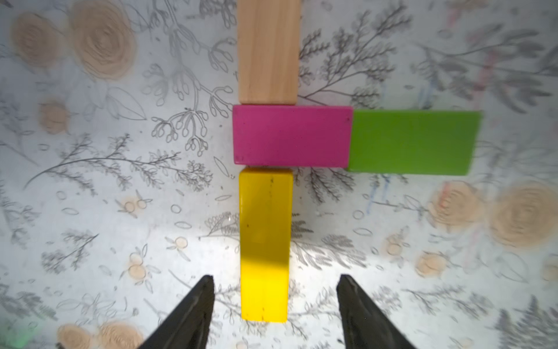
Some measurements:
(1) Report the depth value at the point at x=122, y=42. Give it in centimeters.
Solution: ~10.9 cm
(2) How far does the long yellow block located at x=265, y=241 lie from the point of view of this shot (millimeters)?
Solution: ~114 mm
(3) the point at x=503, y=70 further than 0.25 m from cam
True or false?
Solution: false
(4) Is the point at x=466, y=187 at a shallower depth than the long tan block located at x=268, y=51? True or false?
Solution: false
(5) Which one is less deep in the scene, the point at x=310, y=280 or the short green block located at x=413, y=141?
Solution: the short green block located at x=413, y=141
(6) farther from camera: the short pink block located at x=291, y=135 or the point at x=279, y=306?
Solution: the point at x=279, y=306
